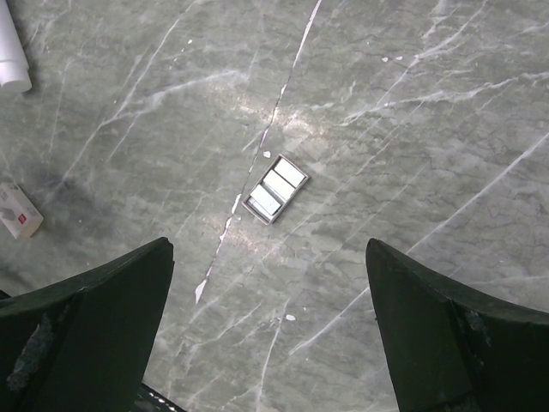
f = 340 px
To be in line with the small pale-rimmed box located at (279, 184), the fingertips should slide 3 mm right.
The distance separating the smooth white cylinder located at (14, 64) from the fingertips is 352 mm.
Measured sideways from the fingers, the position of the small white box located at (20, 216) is 262 mm left.
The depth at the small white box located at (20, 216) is 342 mm.
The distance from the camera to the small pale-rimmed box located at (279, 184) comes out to 280 mm.
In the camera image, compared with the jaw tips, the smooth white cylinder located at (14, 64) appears higher.
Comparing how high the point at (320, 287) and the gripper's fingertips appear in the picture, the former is lower.
